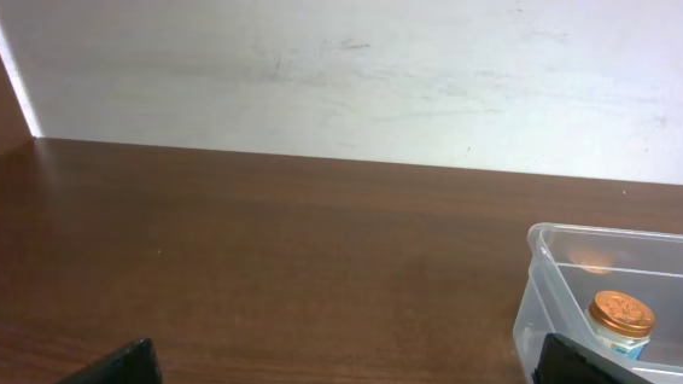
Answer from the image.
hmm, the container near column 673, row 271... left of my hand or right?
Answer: Right.
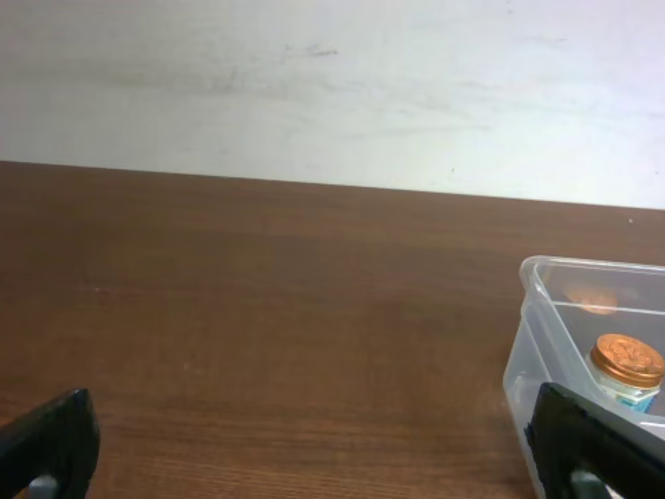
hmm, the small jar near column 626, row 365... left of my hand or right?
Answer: Right.
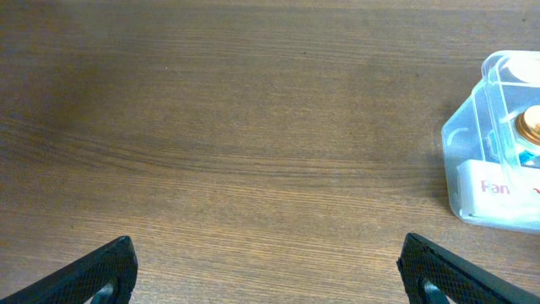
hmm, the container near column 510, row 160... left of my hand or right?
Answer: Right.
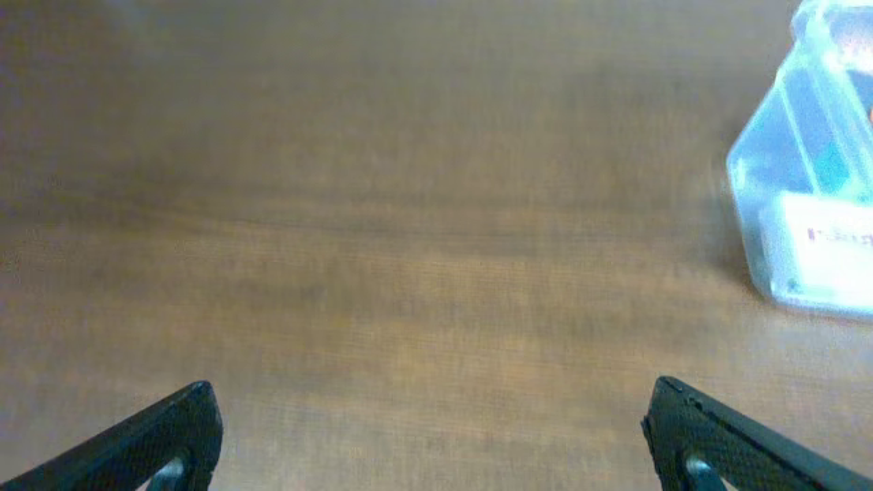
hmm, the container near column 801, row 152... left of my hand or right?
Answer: Right.
